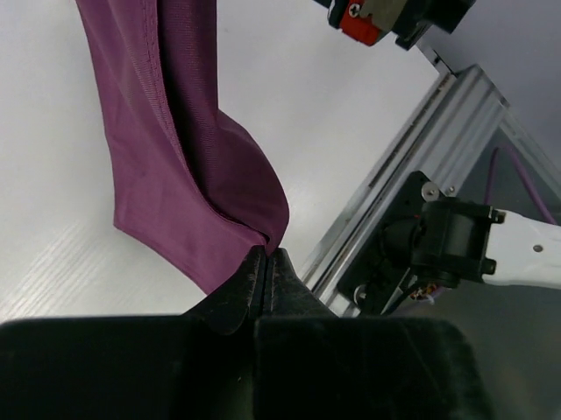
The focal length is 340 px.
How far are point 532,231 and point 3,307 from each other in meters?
0.471

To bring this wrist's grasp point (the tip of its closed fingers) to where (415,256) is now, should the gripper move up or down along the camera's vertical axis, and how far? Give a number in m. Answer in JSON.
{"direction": "down", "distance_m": 0.027}

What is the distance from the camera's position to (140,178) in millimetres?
323

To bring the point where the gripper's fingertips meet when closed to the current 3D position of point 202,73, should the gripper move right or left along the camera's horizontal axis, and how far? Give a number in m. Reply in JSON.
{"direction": "left", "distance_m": 0.028}

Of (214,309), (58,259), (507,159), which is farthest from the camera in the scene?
(507,159)

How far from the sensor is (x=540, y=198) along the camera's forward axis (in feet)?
1.817

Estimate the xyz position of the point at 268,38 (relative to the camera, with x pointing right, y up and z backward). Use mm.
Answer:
(-17, 210, -405)

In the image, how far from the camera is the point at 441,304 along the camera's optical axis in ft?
1.560

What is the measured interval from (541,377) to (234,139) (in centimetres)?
65.1

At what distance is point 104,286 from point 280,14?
0.366 metres

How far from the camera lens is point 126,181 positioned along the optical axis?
0.330 m

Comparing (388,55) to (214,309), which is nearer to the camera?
(214,309)

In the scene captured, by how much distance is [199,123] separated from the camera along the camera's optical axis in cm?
15.0

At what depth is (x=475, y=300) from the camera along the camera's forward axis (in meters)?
0.498

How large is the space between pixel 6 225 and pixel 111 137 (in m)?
0.122

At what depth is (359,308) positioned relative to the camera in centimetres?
43.1

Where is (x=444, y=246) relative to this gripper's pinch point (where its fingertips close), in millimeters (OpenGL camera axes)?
(160, -14, -176)

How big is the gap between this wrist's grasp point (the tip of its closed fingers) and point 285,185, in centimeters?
26.2

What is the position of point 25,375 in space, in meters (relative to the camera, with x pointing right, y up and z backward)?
(-0.023, -0.014, -0.030)

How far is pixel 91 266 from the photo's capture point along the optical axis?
33.2 cm

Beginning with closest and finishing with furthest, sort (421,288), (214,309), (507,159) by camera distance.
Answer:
(214,309) → (421,288) → (507,159)

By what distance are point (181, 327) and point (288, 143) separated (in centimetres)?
38.7

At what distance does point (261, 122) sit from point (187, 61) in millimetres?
264

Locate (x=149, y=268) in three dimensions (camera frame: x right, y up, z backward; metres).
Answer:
(-0.137, -0.055, -0.350)

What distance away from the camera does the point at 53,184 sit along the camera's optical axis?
32.3 centimetres

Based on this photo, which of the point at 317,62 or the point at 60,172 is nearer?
the point at 60,172

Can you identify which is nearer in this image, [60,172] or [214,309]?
[214,309]
